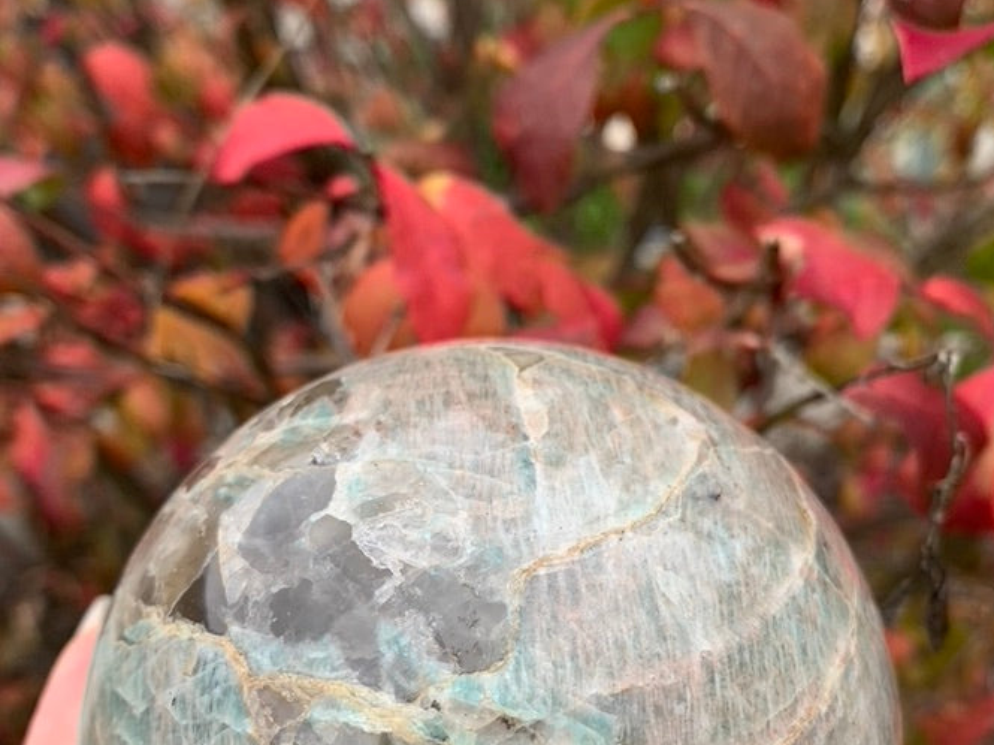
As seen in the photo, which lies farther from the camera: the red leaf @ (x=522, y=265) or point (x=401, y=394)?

The red leaf @ (x=522, y=265)

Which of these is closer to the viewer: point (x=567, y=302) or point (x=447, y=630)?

Point (x=447, y=630)

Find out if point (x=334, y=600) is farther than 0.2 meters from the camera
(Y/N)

Y

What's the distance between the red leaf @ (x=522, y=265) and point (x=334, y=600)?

About 0.097 meters

